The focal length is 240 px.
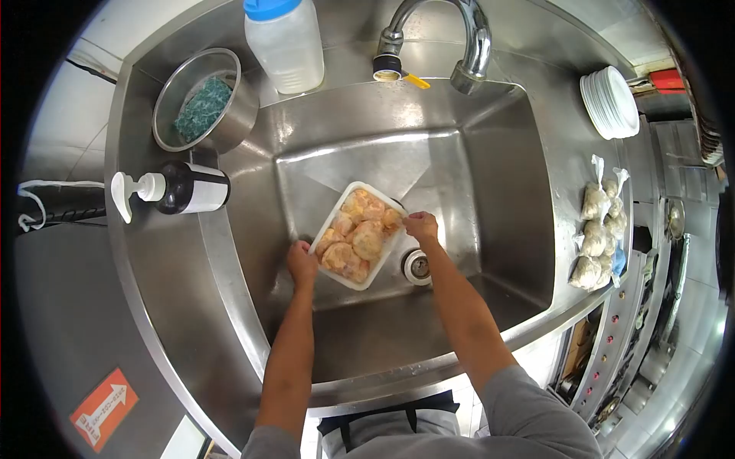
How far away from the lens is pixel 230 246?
1.101ft

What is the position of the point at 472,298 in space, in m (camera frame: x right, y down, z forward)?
(0.161, 0.088, 0.359)

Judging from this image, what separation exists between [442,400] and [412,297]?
37.4 cm

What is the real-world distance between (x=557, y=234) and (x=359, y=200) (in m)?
0.51

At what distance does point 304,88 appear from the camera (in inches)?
11.54

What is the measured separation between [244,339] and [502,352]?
1.407 ft

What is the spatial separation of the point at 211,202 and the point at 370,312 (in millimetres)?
611

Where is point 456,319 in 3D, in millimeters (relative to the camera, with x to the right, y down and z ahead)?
(134, 121, 355)

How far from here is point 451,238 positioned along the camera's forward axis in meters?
0.74

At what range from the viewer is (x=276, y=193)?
0.62 meters

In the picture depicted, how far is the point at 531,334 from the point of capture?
0.42m

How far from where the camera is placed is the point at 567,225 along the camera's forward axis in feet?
1.32

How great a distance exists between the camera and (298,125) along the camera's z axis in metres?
0.63

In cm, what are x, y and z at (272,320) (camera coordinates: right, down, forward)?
(-19.4, 14.3, 40.1)

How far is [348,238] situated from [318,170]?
0.23 metres

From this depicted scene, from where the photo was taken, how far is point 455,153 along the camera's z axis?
69.5 cm

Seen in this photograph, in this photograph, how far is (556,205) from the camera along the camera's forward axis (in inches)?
15.33

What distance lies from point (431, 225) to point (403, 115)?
1.160ft
